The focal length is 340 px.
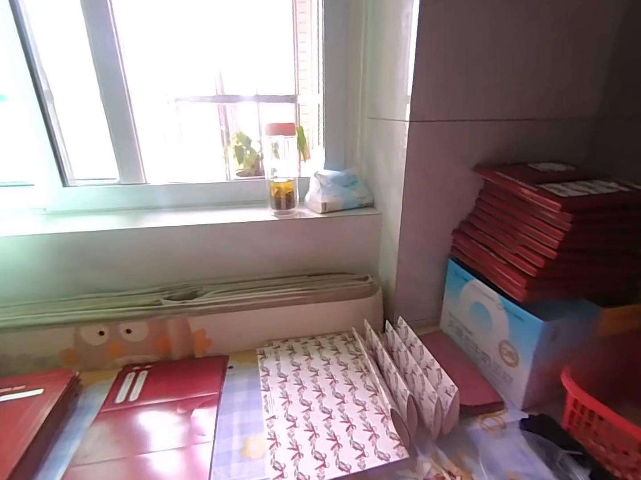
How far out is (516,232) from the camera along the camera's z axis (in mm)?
530

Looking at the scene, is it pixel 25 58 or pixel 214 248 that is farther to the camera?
pixel 214 248

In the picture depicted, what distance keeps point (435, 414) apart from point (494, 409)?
133 mm

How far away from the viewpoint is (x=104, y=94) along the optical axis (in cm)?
72.7

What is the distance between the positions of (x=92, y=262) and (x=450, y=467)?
725mm

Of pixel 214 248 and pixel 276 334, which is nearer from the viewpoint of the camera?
pixel 276 334

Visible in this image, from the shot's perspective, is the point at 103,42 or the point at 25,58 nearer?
the point at 25,58

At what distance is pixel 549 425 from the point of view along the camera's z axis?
46.1cm

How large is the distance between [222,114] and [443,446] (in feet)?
3.171

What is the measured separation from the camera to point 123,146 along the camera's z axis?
2.526 feet

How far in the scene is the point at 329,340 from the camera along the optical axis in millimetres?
649

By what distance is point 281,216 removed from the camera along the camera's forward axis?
708mm

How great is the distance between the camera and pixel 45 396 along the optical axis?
508 mm

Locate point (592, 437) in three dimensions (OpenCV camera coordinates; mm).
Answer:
(346, 251, 418)

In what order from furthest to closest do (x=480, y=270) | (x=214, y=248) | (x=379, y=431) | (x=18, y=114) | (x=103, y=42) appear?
(x=214, y=248), (x=103, y=42), (x=18, y=114), (x=480, y=270), (x=379, y=431)

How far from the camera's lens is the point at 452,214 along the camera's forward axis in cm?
66.4

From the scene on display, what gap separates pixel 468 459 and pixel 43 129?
91.8 cm

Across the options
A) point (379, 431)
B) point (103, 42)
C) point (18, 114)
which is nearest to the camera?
point (379, 431)

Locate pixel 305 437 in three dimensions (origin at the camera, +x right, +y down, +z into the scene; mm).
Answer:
(-20, 268, 459)

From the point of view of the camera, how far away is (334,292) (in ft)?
2.147

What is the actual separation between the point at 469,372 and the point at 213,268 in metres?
0.637

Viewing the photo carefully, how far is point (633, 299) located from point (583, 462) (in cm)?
26.9

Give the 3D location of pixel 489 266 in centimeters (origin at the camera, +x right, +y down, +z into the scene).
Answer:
(27.7, 4.3, 54.4)
